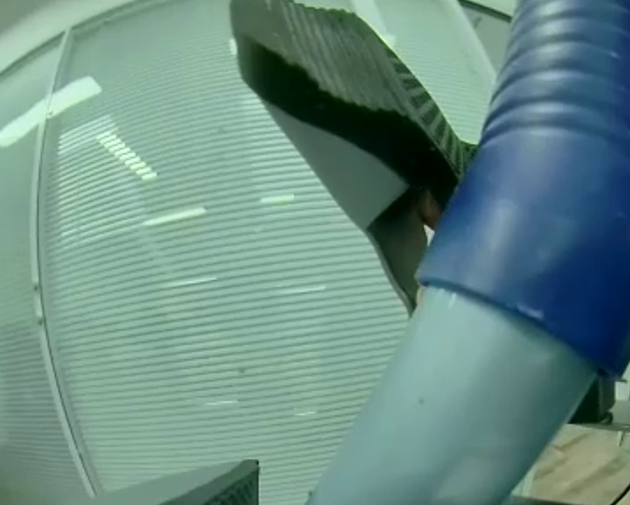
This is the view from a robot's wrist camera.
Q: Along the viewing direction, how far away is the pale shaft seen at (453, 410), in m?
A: ~0.05 metres
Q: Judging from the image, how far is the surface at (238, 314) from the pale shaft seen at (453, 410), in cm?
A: ~73 centimetres
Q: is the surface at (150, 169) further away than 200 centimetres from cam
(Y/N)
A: N
